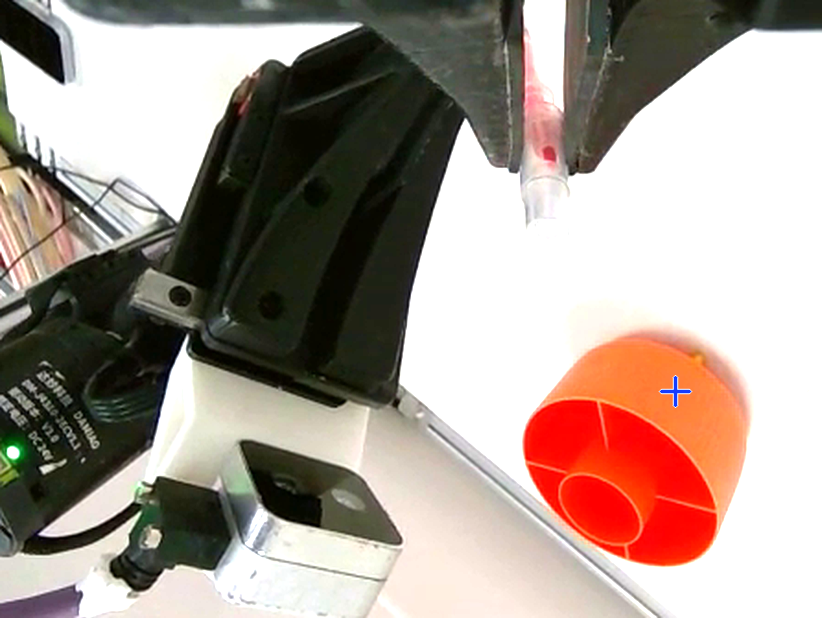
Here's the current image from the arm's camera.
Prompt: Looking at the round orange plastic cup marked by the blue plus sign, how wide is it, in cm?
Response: 14.7 cm wide.

